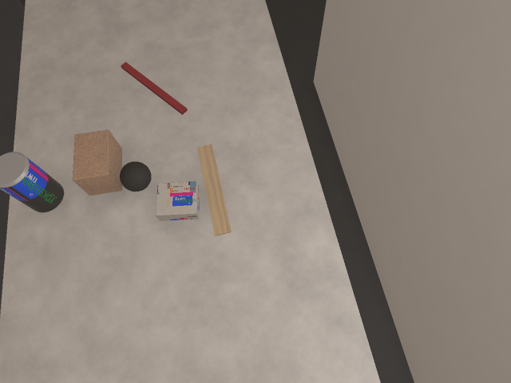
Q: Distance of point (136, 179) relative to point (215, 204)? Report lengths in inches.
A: Roughly 5.9 in
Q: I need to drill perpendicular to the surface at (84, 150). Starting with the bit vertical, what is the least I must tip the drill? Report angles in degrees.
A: Roughly 0°
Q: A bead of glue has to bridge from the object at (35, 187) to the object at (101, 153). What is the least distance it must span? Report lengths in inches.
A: Roughly 1.9 in
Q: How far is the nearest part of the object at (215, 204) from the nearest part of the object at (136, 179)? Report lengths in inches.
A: Roughly 3.7 in
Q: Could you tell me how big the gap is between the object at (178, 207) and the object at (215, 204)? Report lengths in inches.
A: Roughly 0.4 in
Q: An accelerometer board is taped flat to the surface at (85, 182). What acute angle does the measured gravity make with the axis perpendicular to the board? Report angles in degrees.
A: Roughly 89°
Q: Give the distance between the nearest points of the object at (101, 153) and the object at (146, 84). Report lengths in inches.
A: Roughly 5.4 in
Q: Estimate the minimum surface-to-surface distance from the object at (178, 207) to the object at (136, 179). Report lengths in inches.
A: Roughly 0.7 in
